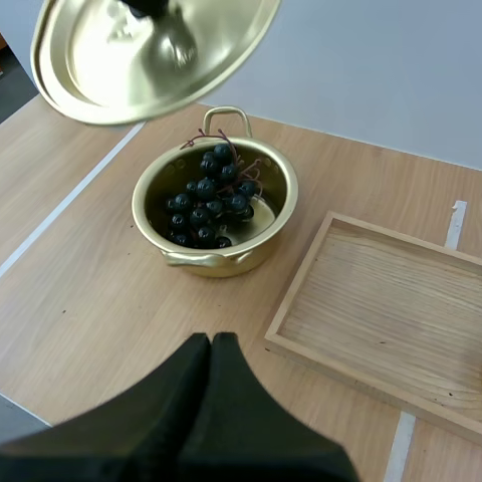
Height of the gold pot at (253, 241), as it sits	0.091 meters.
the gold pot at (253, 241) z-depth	0.346 meters.
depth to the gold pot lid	0.243 meters.
